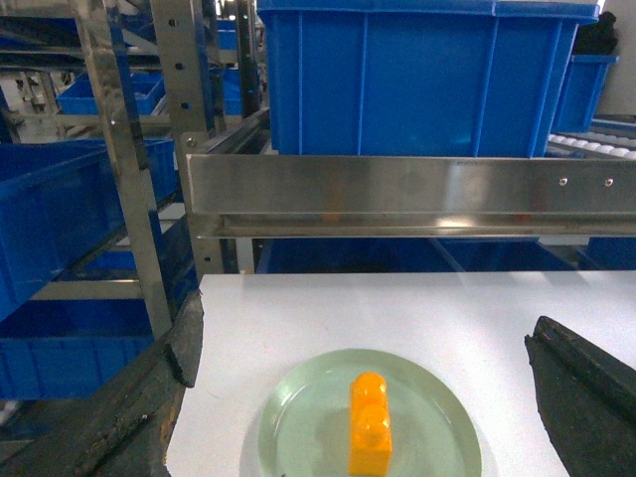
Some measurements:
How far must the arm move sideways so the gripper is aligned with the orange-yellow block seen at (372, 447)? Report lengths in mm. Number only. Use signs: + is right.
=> 25
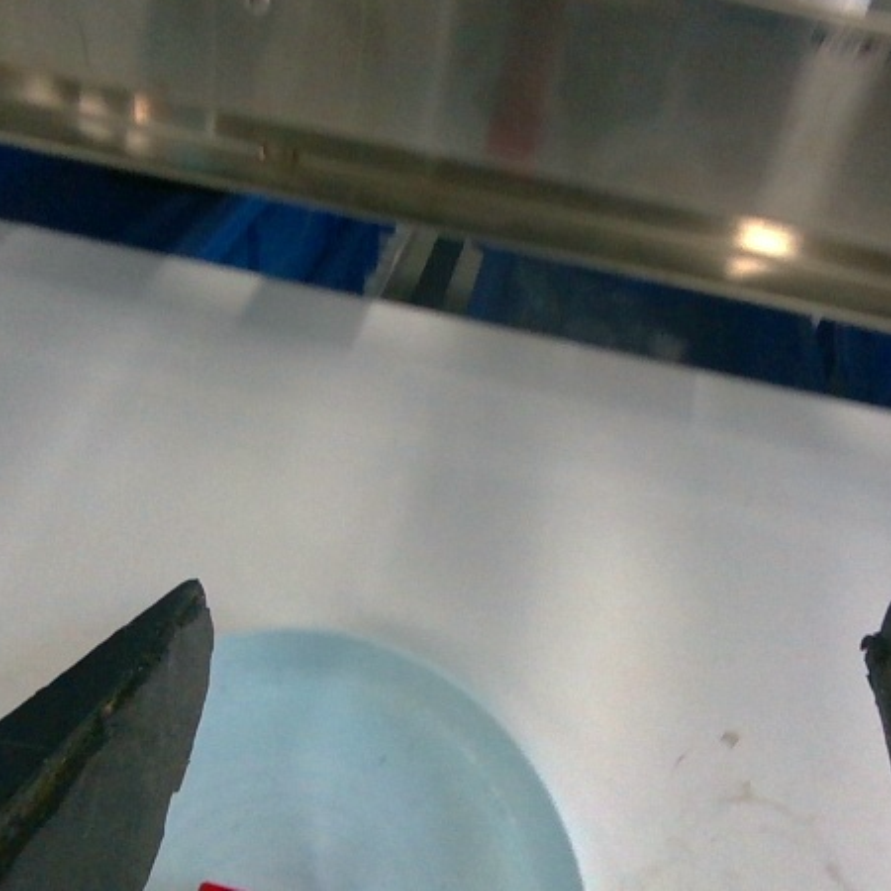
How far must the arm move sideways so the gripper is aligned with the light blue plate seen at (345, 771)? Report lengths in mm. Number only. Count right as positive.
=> -52
